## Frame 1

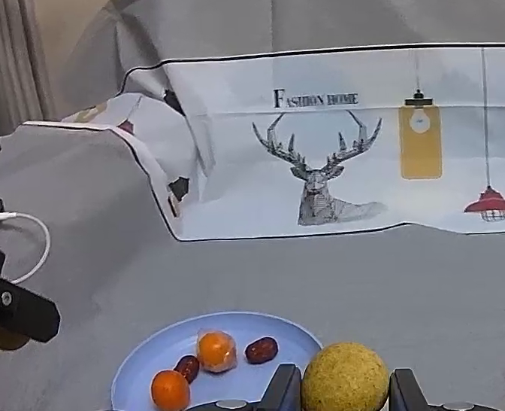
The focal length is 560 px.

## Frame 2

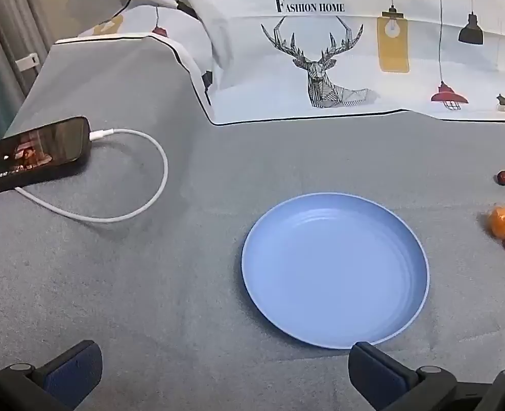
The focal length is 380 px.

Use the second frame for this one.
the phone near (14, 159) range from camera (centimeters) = 29.5
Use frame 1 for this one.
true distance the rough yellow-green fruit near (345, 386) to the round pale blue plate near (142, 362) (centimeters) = 43.5
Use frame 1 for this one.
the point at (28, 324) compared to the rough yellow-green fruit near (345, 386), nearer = rough yellow-green fruit near (345, 386)
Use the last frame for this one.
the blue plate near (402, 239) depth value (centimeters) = 40.5
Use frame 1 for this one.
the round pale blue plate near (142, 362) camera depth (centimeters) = 52.5
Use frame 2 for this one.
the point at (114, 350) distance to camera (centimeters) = 26.1
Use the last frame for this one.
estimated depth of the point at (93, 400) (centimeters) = 22.8
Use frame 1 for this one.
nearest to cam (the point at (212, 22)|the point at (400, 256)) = point at (400, 256)
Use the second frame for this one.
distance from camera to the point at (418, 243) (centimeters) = 38.8
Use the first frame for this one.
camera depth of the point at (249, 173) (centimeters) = 84.4
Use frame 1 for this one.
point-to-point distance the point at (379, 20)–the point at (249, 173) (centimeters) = 29.7
